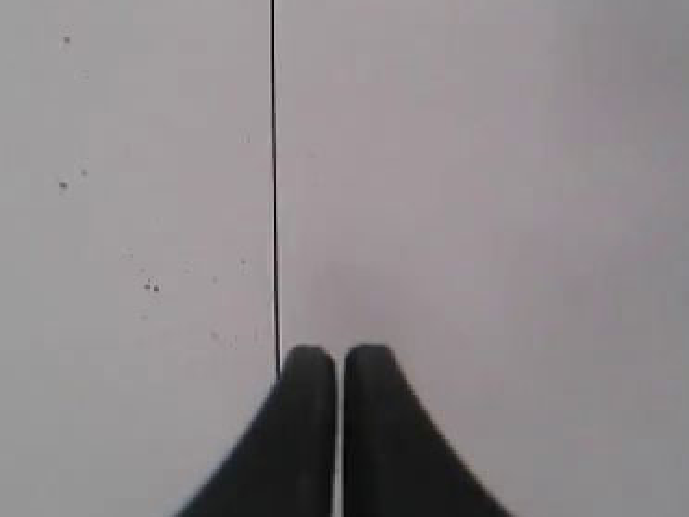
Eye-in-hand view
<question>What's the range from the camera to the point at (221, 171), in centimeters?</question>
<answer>Somewhere near 78.1 cm.</answer>
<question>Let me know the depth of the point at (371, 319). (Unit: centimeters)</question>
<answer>Depth: 74.8 cm.</answer>
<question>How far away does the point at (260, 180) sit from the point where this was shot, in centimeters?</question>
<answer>Somewhere near 76.8 cm.</answer>
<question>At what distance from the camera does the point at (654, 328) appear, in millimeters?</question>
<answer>About 667 mm.</answer>
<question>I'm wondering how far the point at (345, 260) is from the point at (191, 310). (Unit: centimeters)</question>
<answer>Somewhere around 15.2 cm.</answer>
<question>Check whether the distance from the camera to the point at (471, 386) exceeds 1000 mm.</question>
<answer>no</answer>
